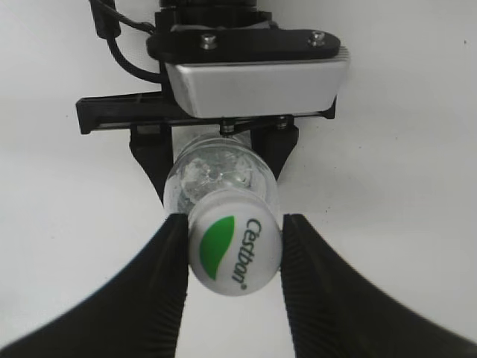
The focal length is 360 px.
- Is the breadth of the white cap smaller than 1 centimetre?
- No
